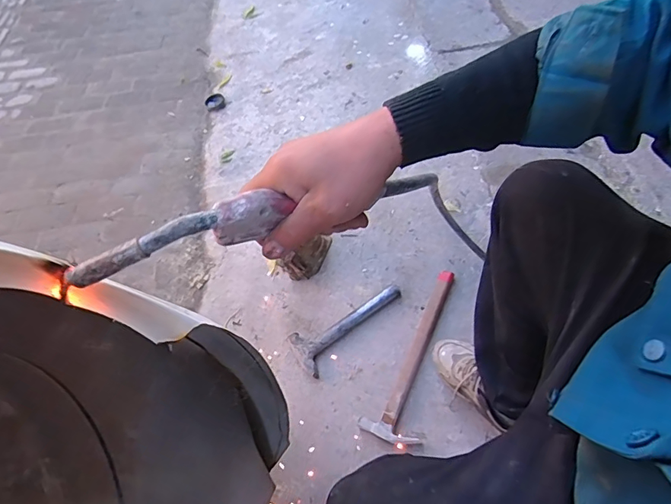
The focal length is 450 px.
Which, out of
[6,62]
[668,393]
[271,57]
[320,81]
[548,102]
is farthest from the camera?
[6,62]

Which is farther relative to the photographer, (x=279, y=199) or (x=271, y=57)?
(x=271, y=57)

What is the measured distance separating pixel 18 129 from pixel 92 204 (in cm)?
57.9

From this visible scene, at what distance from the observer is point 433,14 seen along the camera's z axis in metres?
1.645

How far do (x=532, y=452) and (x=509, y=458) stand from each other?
1.06 inches

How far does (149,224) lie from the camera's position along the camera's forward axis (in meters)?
1.422

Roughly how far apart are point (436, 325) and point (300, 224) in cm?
73.0

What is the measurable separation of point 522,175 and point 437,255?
1.840 ft

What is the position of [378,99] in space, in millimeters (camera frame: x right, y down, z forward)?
(142, -504, 1475)

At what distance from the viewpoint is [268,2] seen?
79.40 inches

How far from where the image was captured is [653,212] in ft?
3.518

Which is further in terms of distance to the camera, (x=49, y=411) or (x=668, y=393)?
(x=49, y=411)

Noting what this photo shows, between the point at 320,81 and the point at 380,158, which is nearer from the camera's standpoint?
the point at 380,158

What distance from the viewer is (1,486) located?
463mm

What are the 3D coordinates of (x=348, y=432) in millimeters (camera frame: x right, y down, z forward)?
(28, 383, 950)

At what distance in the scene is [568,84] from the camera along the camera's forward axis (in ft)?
1.100

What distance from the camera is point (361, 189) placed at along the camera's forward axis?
1.151ft

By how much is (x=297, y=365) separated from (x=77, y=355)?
22.83 inches

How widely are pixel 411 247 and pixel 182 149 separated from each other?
0.957m

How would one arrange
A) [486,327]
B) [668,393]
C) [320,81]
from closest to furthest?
1. [668,393]
2. [486,327]
3. [320,81]

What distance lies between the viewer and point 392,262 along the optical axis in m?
1.135

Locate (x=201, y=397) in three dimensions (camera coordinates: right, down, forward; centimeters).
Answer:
(-19.7, 21.4, 65.9)

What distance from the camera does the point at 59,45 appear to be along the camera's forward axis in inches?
80.66
